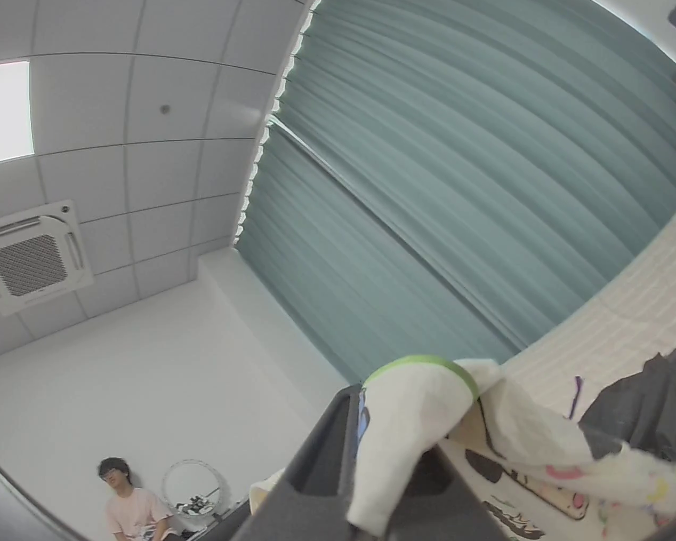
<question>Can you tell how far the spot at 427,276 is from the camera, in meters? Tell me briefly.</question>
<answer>I'd say 1.75 m.</answer>
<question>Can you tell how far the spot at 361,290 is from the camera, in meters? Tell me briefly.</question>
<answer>I'd say 2.17 m.</answer>
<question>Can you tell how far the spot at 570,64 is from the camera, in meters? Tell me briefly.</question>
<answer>I'd say 0.82 m.</answer>
